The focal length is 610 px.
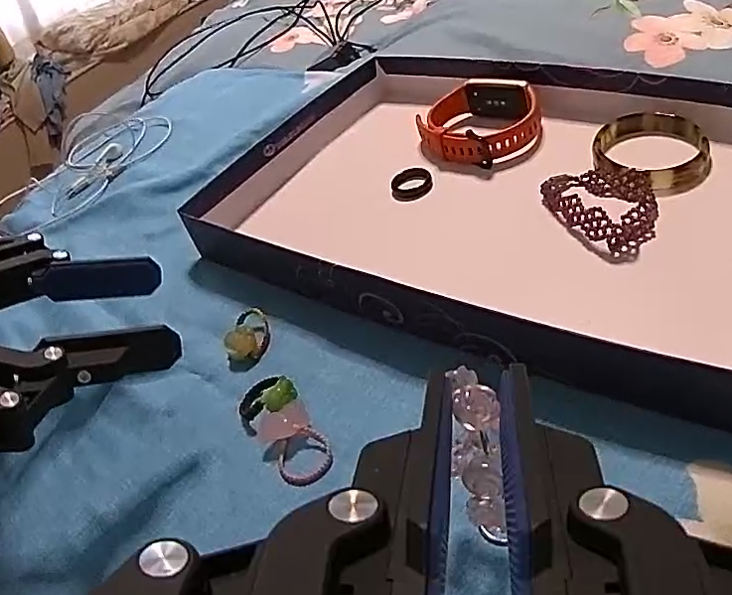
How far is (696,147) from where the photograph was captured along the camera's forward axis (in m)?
0.275

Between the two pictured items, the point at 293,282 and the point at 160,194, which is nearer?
the point at 293,282

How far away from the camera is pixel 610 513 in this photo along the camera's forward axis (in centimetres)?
7.5

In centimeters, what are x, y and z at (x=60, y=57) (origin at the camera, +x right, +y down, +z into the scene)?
(-117.4, -84.0, 194.0)

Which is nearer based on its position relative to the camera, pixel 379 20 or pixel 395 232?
pixel 395 232

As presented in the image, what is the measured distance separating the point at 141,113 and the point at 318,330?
0.400 meters

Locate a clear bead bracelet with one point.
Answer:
(479, 447)

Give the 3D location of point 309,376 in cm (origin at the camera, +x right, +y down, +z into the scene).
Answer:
(-2.4, 3.3, 25.1)

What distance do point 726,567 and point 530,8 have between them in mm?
617

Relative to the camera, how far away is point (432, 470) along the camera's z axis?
8.9cm

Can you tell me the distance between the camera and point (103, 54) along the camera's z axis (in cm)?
195.8

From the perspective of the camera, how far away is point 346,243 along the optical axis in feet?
1.005

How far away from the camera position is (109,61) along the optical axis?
1991 mm

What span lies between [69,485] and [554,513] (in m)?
0.238

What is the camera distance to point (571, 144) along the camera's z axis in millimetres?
309

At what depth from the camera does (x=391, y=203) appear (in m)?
0.320

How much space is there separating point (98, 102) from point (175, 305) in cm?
205.1

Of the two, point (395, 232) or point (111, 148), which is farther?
point (111, 148)

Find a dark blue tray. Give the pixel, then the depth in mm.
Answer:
(499, 338), 211 mm
